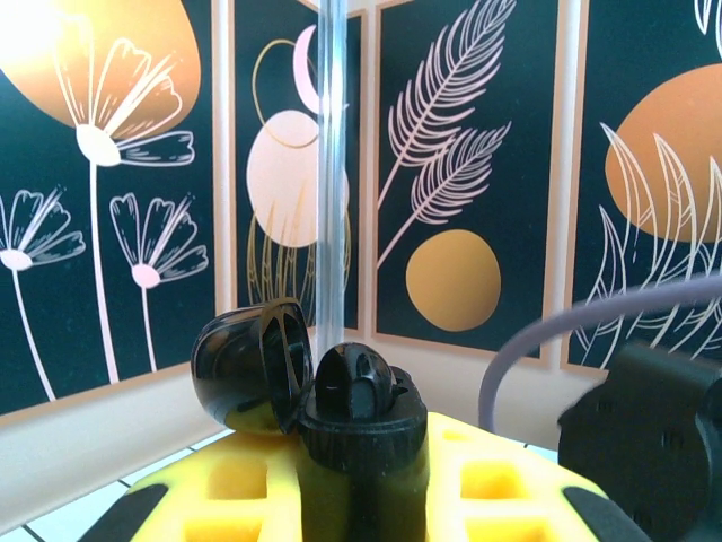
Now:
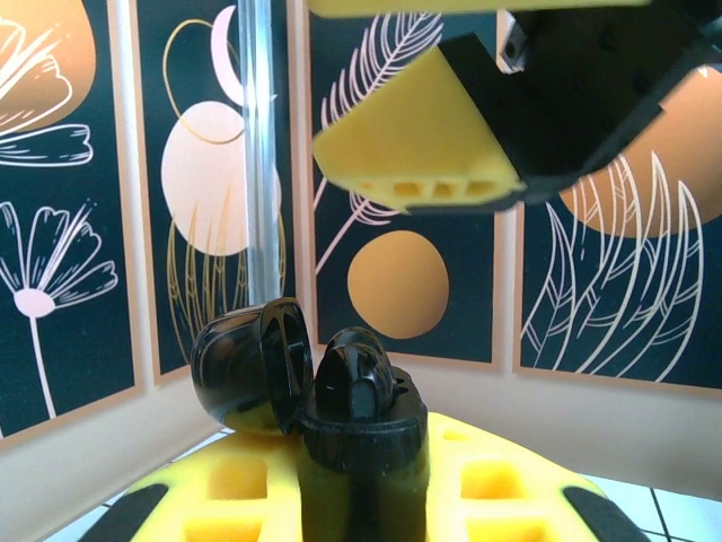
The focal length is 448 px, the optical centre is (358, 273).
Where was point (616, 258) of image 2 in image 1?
[669, 261]
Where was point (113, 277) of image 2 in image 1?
[204, 259]
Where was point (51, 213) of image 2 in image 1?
[161, 204]
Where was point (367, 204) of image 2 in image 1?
[426, 205]
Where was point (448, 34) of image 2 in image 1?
[509, 46]
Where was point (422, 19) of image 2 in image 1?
[485, 33]
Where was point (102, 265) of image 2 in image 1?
[196, 249]
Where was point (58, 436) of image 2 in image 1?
[155, 387]
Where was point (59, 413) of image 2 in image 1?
[159, 368]
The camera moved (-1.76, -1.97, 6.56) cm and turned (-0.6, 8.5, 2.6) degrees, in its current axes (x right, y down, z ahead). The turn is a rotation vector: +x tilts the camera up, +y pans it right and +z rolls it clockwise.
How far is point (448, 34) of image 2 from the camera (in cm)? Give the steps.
Same point in image 1: (509, 46)
Lens distortion: small
Corrected for the turn = (509, 46) rotated by (0.6, -8.5, -2.6) degrees = (429, 43)
Disparity in x = 429 - 448 = -19 px
Pixels from centre = 429 - 358 = 71 px
Depth = (focal length * move right - pixels from centre * move ahead) / disparity = (448 * (-1.76) - 71 * 6.56) / (-19) = (-788.48 - 465.76) / (-19) = -1254.24 / (-19) = 66.0 cm
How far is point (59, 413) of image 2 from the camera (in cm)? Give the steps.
Same point in image 1: (159, 368)
Lens distortion: small
Corrected for the turn = (159, 368) rotated by (0.6, -8.5, -2.6) degrees = (79, 382)
Disparity in y = 382 - 413 = -31 px
Pixels from centre = 382 - 273 = 109 px
Depth = (focal length * move down - pixels from centre * move ahead) / disparity = (448 * (-1.97) - 109 * 6.56) / (-31) = (-882.56 - 715.04) / (-31) = -1597.6 / (-31) = 51.5 cm
